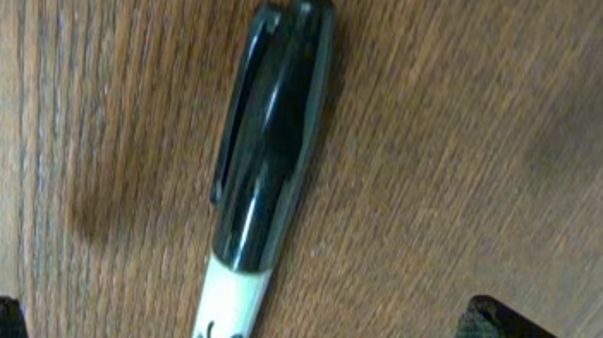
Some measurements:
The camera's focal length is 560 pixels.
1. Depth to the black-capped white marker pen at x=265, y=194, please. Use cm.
9.6 centimetres
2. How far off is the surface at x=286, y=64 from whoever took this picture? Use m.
0.087 metres
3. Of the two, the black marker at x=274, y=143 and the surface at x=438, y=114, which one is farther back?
the surface at x=438, y=114
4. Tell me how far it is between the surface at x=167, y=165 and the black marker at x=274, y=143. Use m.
0.024 metres
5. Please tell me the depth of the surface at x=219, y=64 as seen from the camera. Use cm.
9.5 centimetres
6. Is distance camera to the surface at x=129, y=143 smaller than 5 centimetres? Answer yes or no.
no
